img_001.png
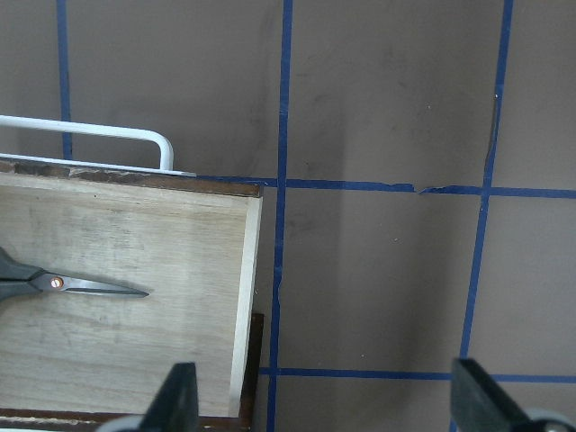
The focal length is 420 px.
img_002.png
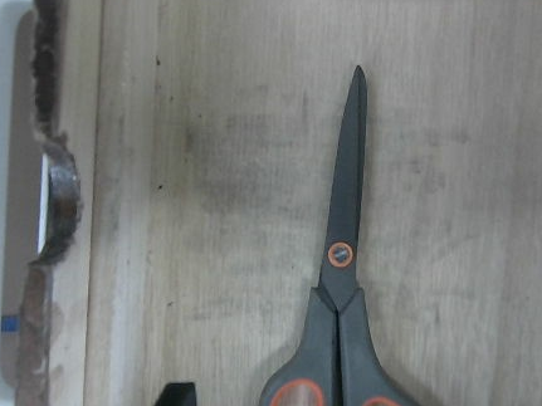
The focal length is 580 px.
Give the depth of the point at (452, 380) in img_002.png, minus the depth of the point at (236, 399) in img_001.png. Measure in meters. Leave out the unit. -0.100
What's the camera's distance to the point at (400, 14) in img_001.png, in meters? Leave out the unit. 0.448
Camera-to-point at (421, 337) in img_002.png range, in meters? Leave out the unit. 0.241
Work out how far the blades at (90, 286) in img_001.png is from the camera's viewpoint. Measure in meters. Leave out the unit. 0.369
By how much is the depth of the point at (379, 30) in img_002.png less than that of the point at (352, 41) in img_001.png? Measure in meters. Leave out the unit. 0.203
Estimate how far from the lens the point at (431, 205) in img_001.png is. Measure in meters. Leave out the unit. 0.487
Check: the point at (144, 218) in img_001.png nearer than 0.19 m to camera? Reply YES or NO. NO.
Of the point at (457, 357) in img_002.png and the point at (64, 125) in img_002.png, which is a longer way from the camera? point at (457, 357) in img_002.png
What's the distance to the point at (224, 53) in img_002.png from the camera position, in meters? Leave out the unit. 0.255
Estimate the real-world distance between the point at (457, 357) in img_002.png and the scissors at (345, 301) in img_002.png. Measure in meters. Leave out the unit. 0.055
